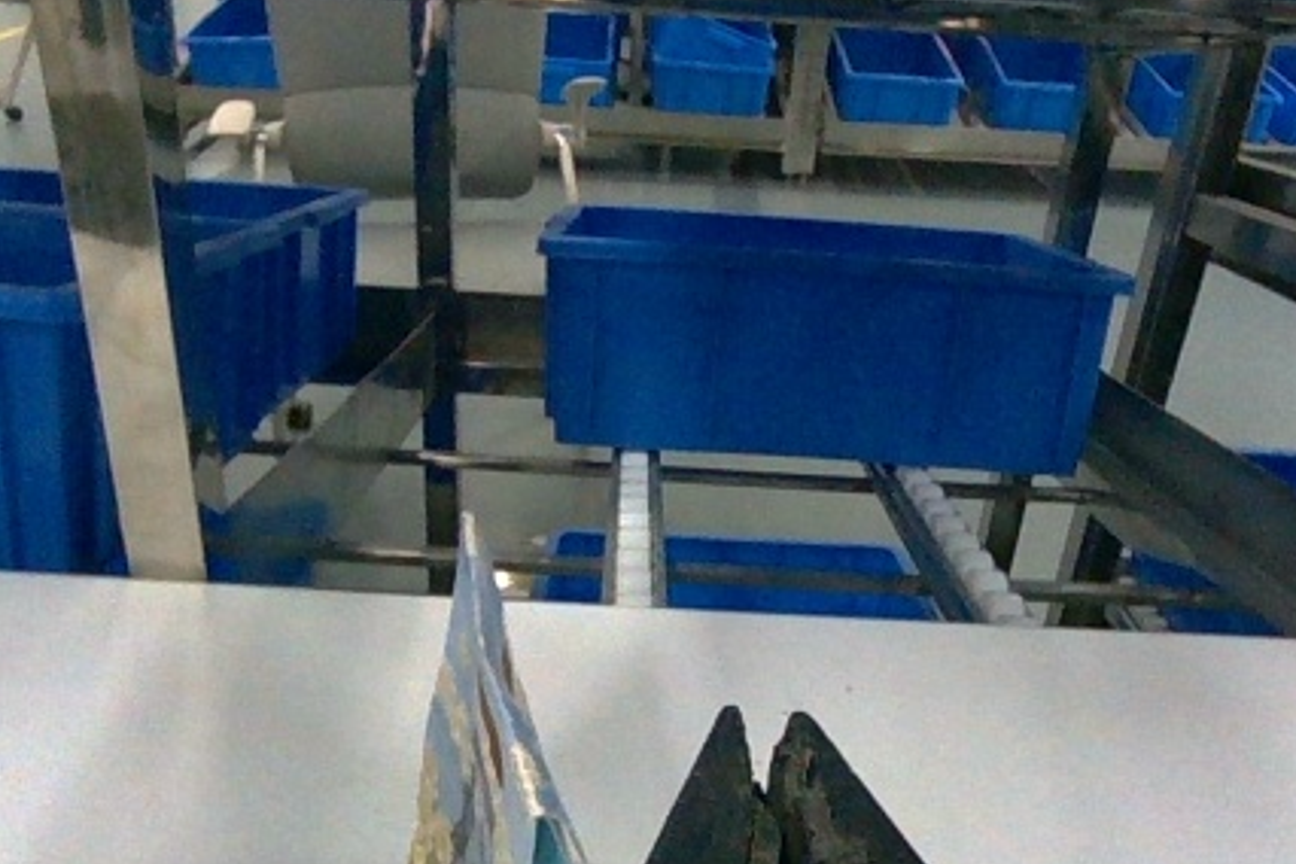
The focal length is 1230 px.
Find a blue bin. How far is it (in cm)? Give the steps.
Pixel: (722, 333)
Endpoints: (549, 323), (1099, 358)
Span in the image = sqrt((1099 - 549)**2 + (358 - 323)**2) = 551 px
Actual span ~ 44.0 cm
Depth = focal length * actual span / span in the image = 1230 * 44.0 / 551 = 98.2 cm
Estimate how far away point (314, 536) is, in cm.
84.6
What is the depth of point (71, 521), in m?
0.648
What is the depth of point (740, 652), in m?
0.563
